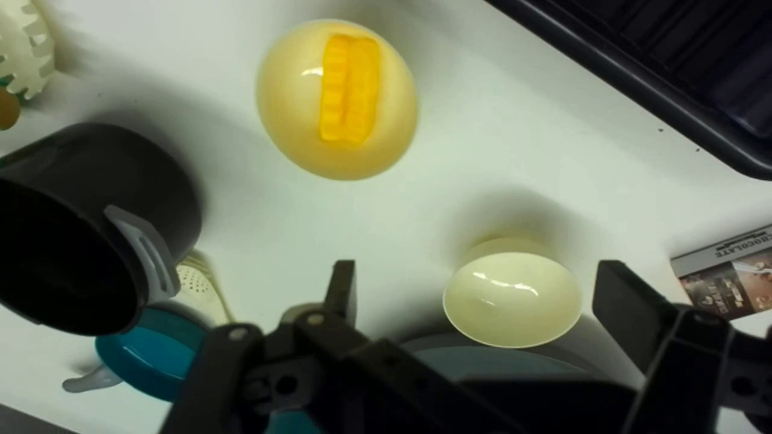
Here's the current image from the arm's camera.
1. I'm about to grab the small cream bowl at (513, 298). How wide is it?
8.0 centimetres or so.
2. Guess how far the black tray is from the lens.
Estimated at 19.0 centimetres.
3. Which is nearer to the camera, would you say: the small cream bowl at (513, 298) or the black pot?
The black pot is the nearer one.
